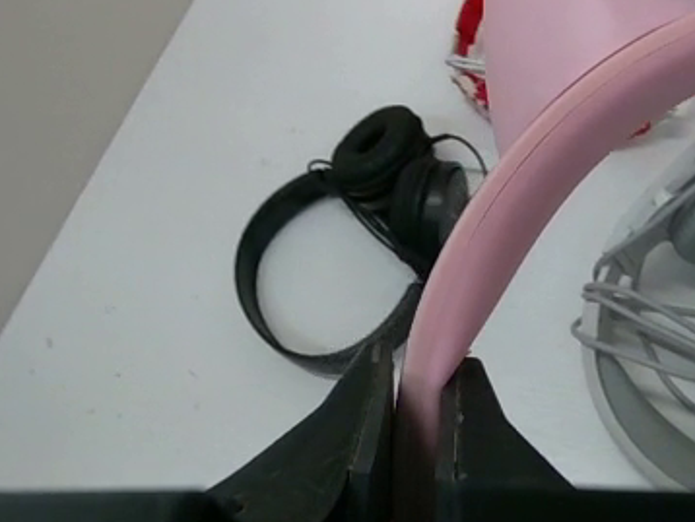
Check if the surface at (628, 441) is closer to camera than the surface at (70, 288). Write 1 for yes and 0 for no. Answer: 1
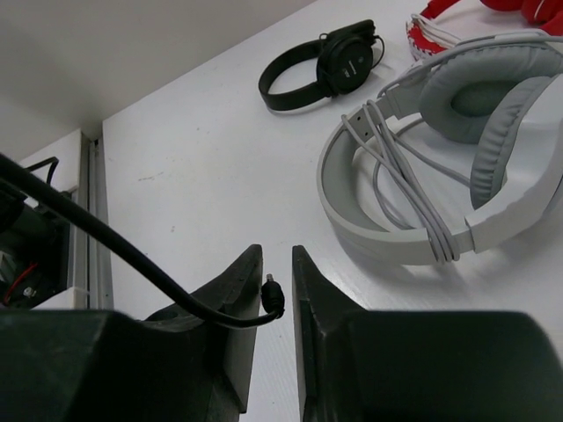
Check if the surface at (68, 131) is closer to camera than the surface at (231, 236). Write 1 for yes and 0 for no. Answer: 0
